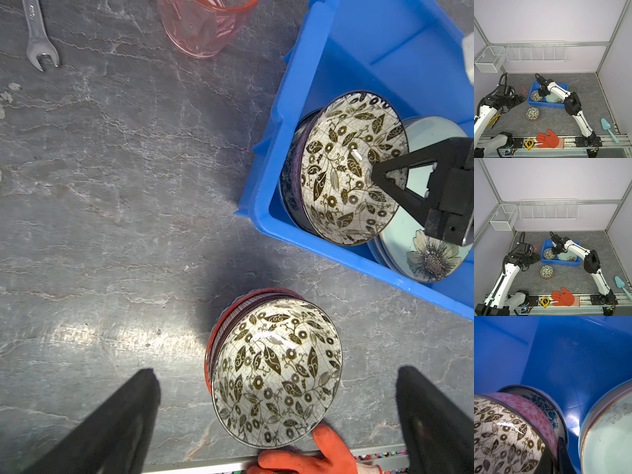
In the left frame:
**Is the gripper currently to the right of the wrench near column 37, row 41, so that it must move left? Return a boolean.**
true

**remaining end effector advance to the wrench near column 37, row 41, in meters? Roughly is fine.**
Roughly 0.19m.

